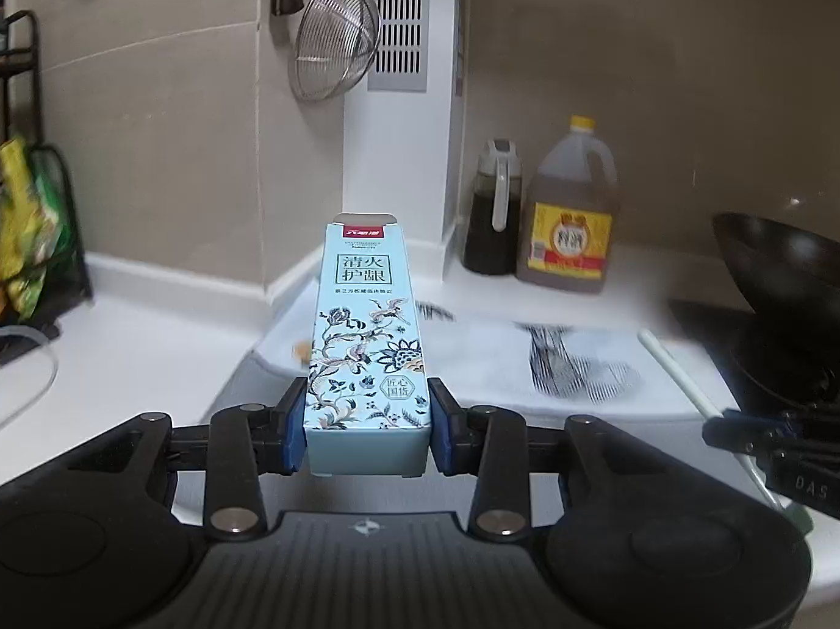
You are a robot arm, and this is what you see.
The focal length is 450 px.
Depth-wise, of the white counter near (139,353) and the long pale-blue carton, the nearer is the long pale-blue carton.
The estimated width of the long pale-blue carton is 4 centimeters.
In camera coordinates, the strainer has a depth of 46 centimeters.
